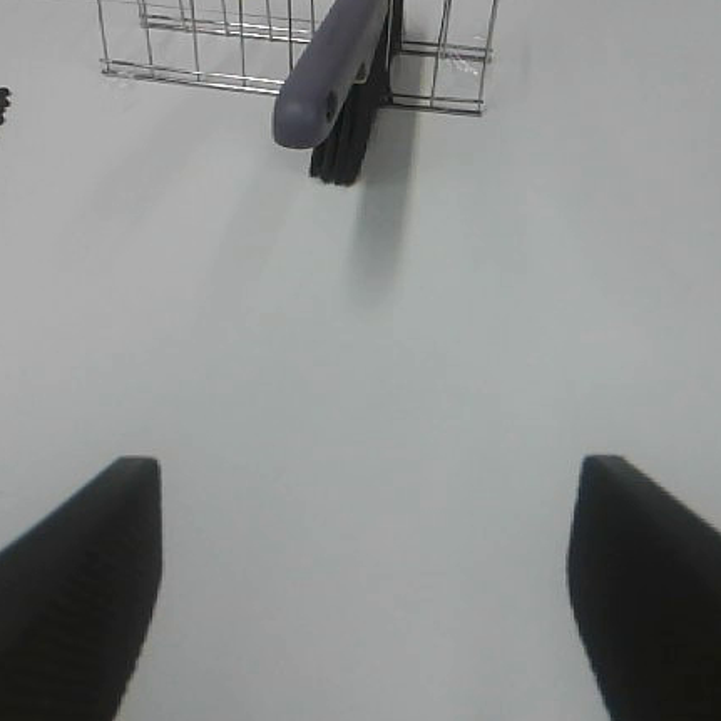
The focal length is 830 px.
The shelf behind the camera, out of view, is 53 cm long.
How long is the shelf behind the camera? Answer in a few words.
53 cm
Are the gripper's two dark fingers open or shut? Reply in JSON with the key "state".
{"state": "open"}
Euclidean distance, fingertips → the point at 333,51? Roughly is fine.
15 inches
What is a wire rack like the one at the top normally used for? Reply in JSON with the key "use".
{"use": "holding or storing items"}
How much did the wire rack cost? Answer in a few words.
Can't tell from the photo.
